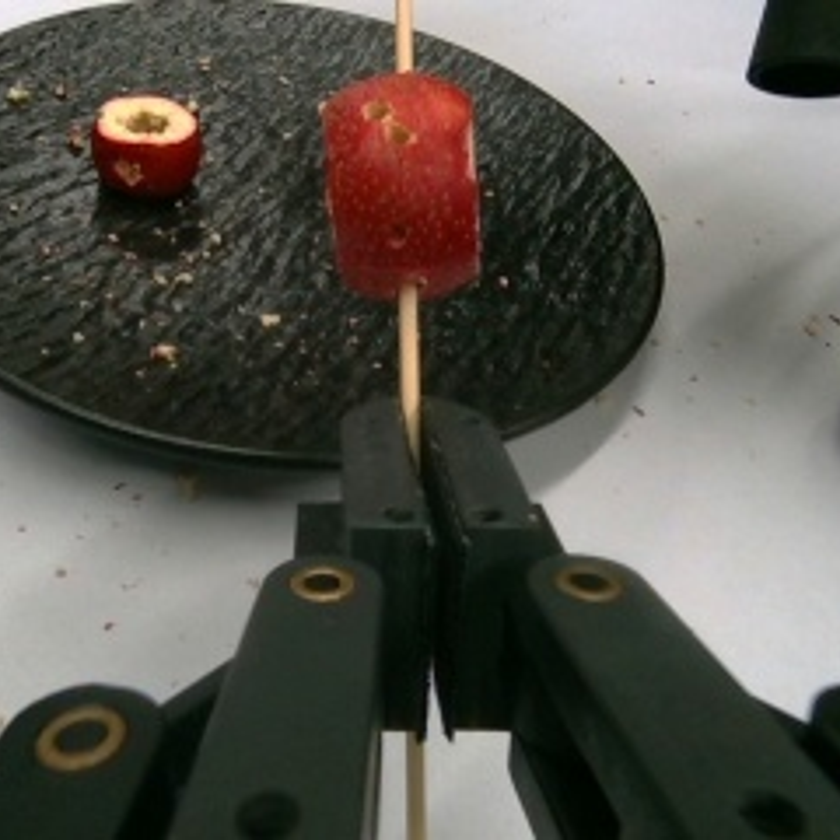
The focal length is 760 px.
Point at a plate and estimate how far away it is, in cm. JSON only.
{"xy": [166, 320], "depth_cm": 17.6}
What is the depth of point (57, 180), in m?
0.206
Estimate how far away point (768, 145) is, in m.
0.306
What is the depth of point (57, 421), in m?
0.168
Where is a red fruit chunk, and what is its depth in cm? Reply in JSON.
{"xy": [145, 134], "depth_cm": 19.8}
